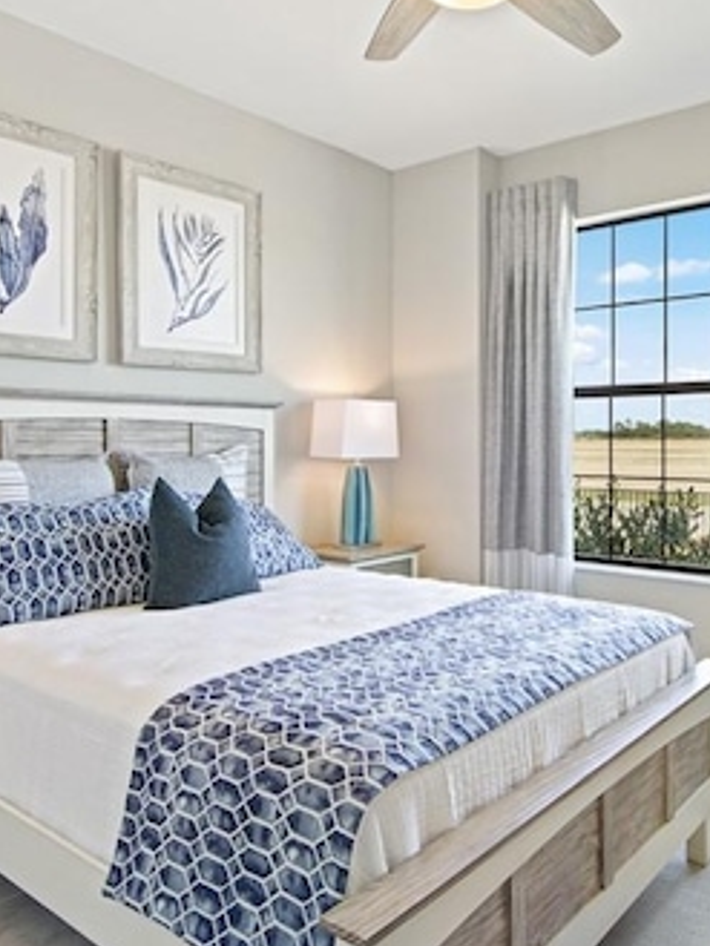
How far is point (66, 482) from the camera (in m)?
2.90
